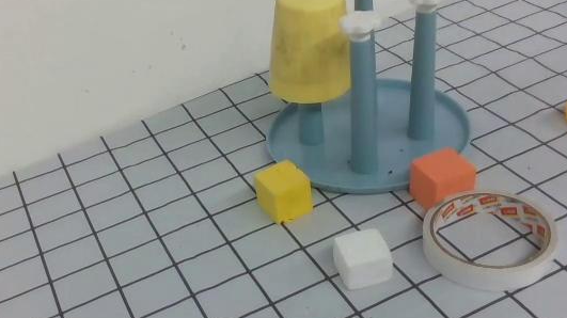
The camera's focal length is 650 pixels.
Query: Quick check: width of the white block, in meters?
Result: 0.041 m
